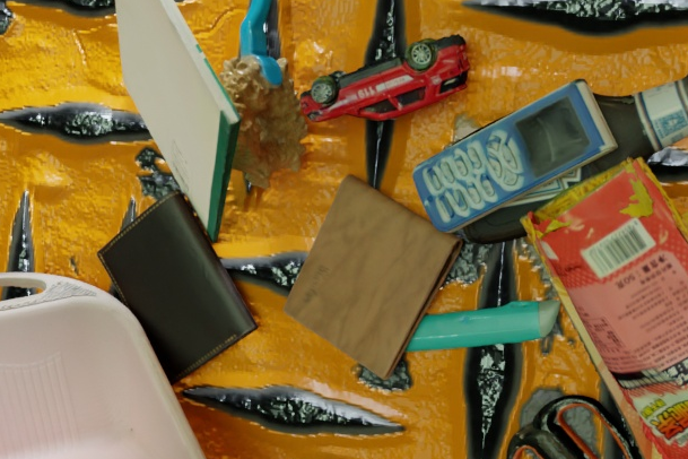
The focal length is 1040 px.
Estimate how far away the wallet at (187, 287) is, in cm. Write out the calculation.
Endpoints: (136, 216), (220, 353)
True size ≈ 12.1 cm
Size in pixels = sqrt((220 - 136)^2 + (353 - 216)^2) = 161 px
Depth = focal length * true size / size in pixels = 1040 * 12.1 / 161 = 78.2 cm
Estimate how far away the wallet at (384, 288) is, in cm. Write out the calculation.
Endpoints: (405, 207), (331, 344)
True size ≈ 11.0 cm
Size in pixels = sqrt((405 - 331)^2 + (344 - 207)^2) = 156 px
Depth = focal length * true size / size in pixels = 1040 * 11.0 / 156 = 73.3 cm
